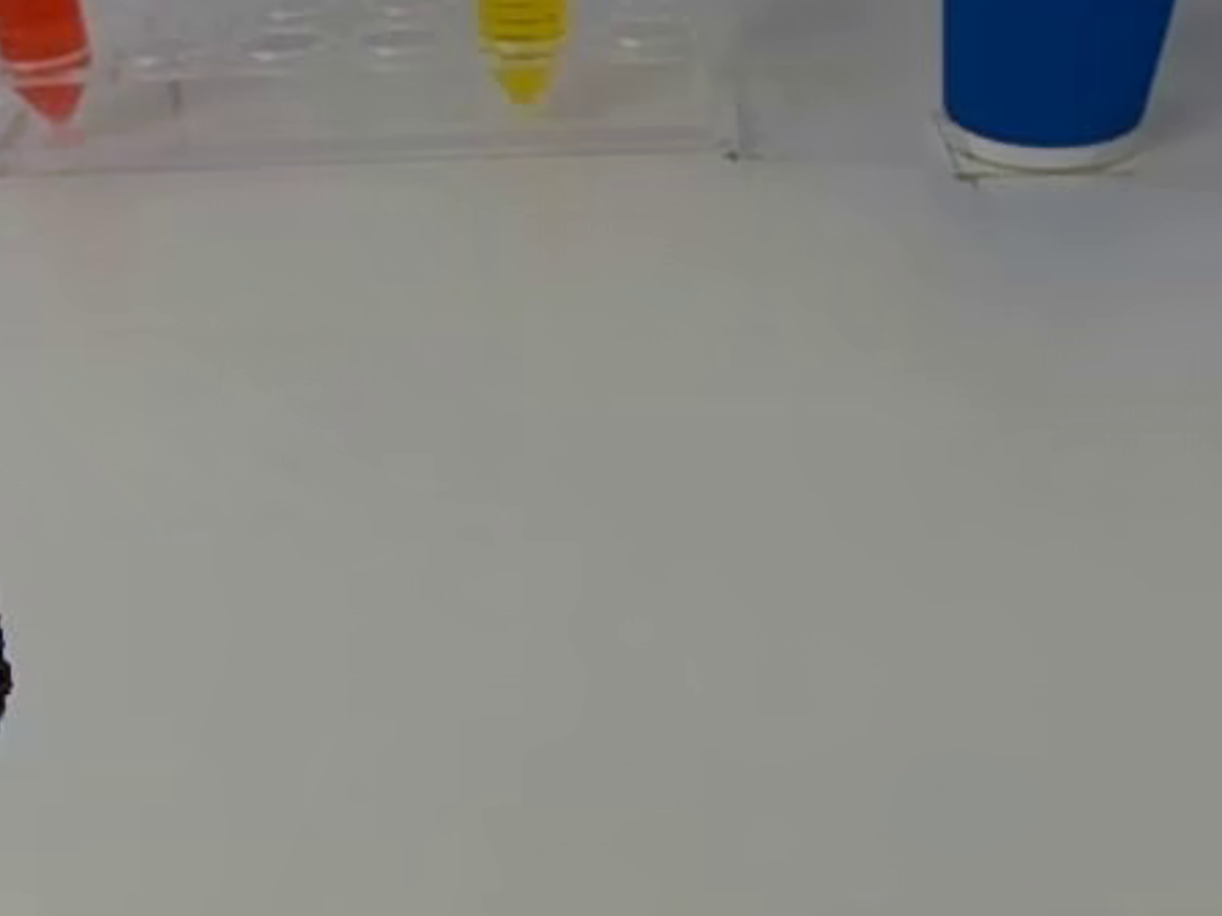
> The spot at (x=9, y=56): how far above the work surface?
1.4in
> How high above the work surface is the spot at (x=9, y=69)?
1.2in
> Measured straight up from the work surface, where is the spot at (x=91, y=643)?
0.0in
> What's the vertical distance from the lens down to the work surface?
8.4in
